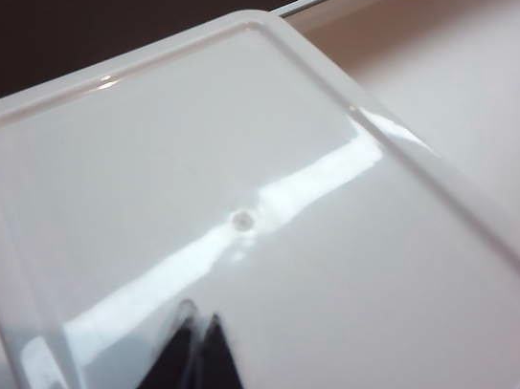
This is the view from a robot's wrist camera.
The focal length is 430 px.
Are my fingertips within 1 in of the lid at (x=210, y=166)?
No
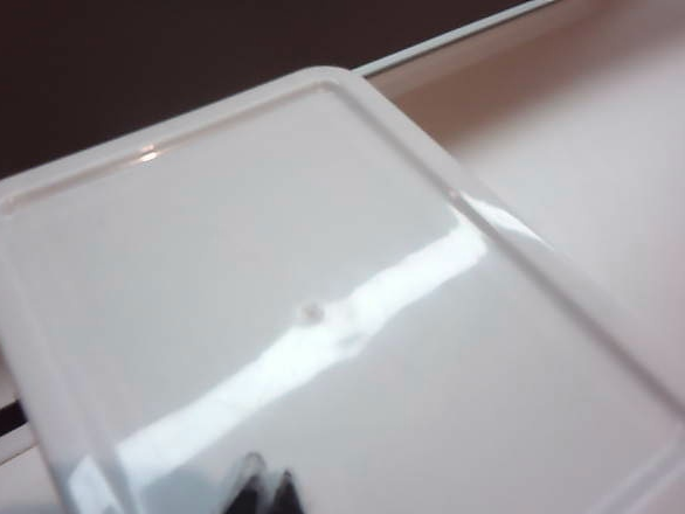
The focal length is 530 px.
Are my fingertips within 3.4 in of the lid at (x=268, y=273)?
Yes
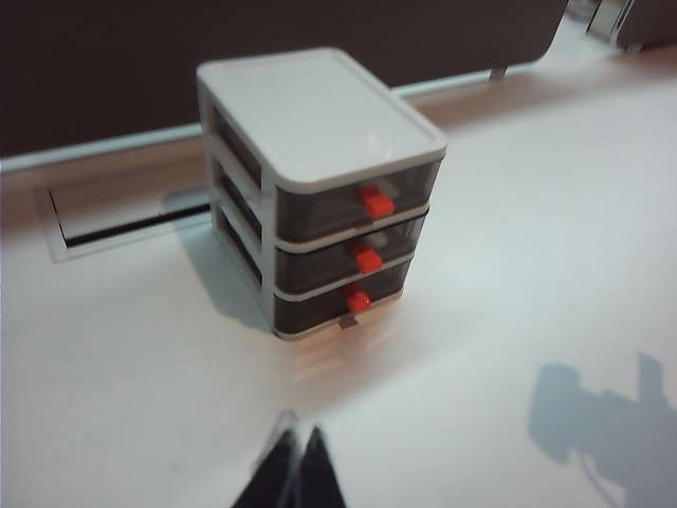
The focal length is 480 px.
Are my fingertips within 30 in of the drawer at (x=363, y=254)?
Yes
